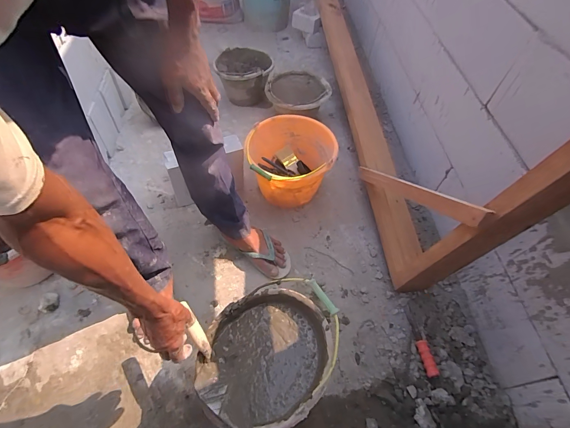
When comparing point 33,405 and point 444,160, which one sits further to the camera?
point 444,160

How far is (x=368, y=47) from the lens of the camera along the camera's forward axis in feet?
5.485

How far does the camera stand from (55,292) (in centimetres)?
90.8

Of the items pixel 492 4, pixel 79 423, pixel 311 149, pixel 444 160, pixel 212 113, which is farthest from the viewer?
pixel 311 149

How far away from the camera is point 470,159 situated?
92.3 cm

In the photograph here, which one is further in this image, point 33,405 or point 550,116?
point 33,405

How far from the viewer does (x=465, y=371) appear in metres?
0.835

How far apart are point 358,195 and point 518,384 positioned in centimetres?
69.0

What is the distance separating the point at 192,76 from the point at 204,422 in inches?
29.93

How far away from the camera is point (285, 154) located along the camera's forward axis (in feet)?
3.788

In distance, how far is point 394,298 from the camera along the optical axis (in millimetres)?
964

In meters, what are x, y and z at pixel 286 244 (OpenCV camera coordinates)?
(0.005, 0.101, 1.067)

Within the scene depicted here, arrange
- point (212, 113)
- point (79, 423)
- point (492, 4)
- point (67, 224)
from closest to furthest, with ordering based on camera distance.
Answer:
point (67, 224)
point (212, 113)
point (79, 423)
point (492, 4)

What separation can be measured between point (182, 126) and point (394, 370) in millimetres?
785

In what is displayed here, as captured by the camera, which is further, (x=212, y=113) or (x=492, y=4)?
(x=492, y=4)

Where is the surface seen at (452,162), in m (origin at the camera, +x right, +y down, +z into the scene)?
(0.519, -0.158, 1.010)

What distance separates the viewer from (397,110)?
4.440 ft

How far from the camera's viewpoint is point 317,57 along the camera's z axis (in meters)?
1.783

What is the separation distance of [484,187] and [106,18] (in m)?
0.914

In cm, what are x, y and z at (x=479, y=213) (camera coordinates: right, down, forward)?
(37.6, 0.0, 62.9)

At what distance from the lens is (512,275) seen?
777mm

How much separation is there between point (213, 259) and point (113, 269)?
0.600 metres

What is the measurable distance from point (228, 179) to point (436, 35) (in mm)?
848
